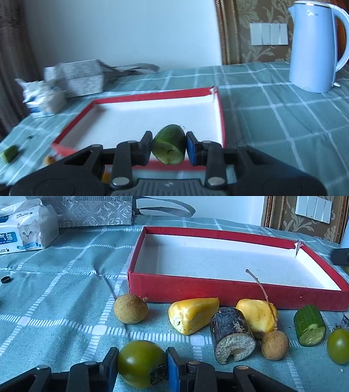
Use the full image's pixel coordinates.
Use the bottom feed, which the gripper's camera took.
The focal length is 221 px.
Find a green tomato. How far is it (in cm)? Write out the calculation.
Position in the image: (141, 363)
Endpoints: (129, 385), (151, 341)
Size in the image = sqrt((151 - 129)**2 + (385 - 341)**2) = 49 px
Actual size ~ 3.1 cm
Distance = focal length * actual size / size in the image = 221 * 3.1 / 49 = 14.0 cm
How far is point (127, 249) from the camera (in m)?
0.364
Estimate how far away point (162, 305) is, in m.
0.232
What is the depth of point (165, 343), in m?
0.188
